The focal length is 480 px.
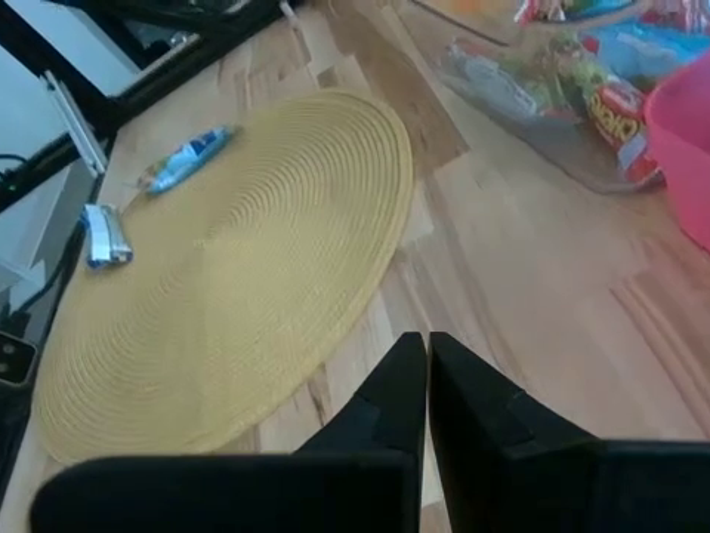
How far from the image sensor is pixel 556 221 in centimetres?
24.9

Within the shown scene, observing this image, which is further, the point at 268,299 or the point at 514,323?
the point at 268,299

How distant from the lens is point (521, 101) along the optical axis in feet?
0.91

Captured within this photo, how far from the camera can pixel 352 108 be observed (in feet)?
1.38

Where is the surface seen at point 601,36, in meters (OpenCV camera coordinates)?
(0.144, -0.134, 0.271)

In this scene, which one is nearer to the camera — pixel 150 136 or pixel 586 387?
pixel 586 387

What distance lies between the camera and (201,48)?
0.69m

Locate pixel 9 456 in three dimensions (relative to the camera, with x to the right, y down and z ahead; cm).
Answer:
(-26.7, 14.7, 38.2)

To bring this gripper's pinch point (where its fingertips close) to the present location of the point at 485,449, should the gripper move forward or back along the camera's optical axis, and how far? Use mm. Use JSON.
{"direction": "back", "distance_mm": 48}

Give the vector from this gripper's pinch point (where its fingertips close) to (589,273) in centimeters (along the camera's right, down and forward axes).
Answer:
(9.6, -1.5, 11.5)

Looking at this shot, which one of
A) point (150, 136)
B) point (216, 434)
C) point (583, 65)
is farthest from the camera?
point (150, 136)

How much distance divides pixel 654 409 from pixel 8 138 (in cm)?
304.0

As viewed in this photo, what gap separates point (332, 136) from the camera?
40.8cm

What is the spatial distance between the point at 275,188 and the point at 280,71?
212 millimetres

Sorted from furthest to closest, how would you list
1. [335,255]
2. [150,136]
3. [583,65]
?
[150,136] → [335,255] → [583,65]

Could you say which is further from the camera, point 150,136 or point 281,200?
point 150,136

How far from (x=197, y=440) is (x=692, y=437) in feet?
0.83

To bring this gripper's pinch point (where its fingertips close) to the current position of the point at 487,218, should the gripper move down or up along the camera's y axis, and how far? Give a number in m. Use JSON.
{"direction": "up", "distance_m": 0.046}

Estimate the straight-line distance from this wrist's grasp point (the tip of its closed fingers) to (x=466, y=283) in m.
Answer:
0.15

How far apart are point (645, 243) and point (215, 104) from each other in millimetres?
518

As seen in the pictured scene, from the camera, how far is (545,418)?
0.210 ft

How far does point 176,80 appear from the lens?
70.3 centimetres

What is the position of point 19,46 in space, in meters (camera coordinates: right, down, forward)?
(-0.428, -0.281, 0.631)

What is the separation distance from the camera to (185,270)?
0.40m

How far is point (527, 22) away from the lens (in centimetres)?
33.6

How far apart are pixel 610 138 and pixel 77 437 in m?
0.39

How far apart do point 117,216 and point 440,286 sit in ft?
1.35
